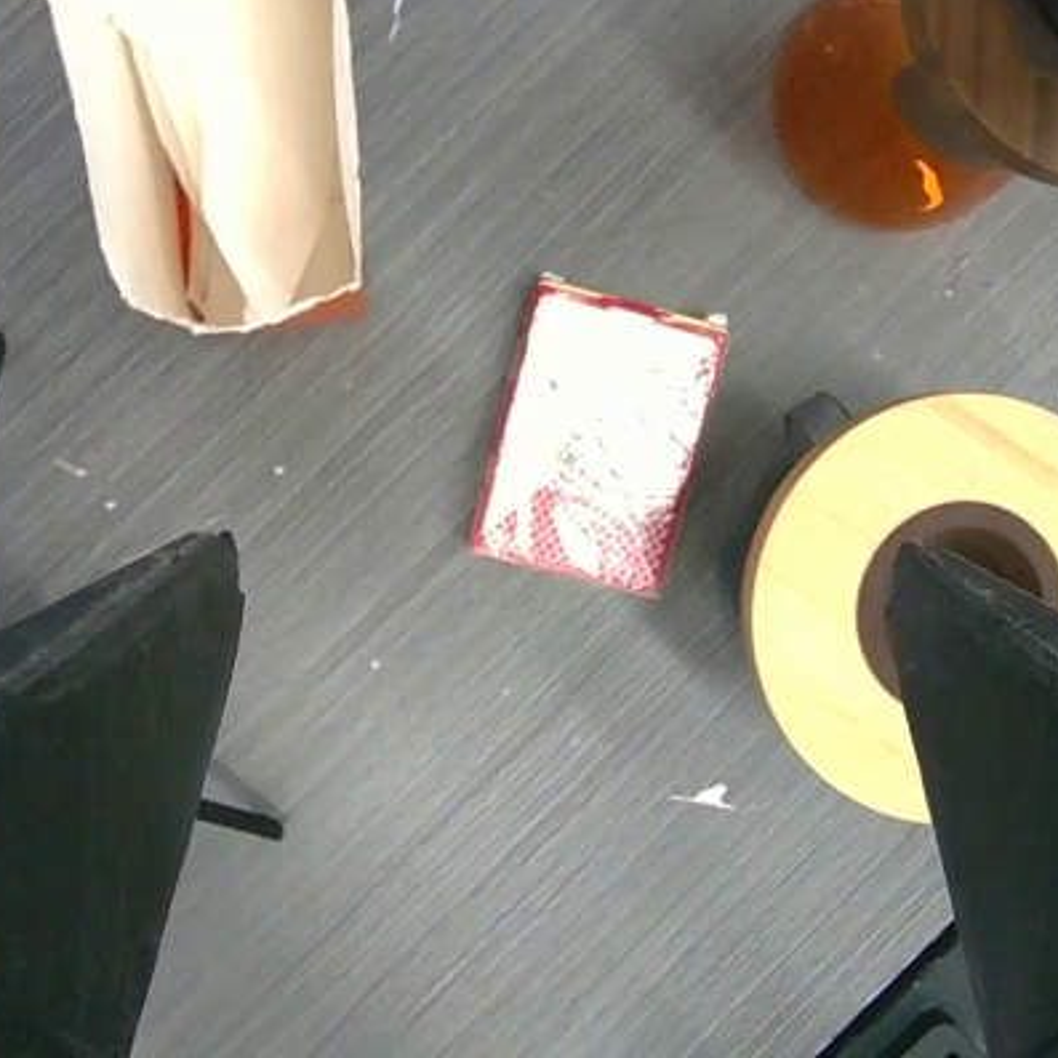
Query: Grasp planning: width of the red playing-card pack at x=616, y=377, in centimetres? A rough figure will do.
Result: 6 centimetres
Query: Looking at this photo, what's the depth of the red playing-card pack at x=616, y=377, in centimetres? A rough figure will do.
Result: 38 centimetres
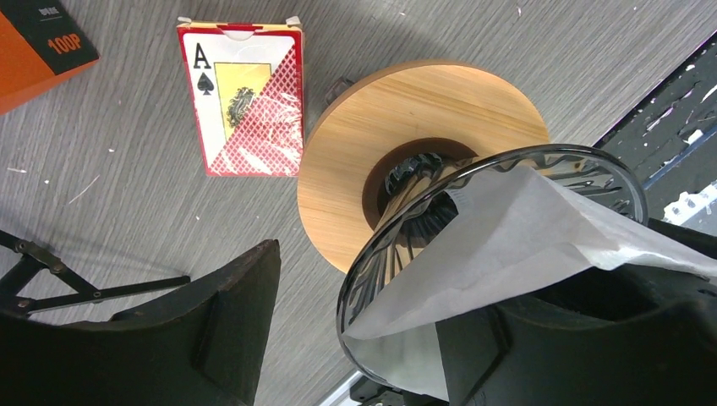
Query: Grasp planning: width of the playing card at x=243, y=57, in centimetres? A rough figure will do.
Result: 6 centimetres
Query: Looking at this photo, what's the depth of the playing card at x=243, y=57, in centimetres? A rough figure will do.
Result: 20 centimetres
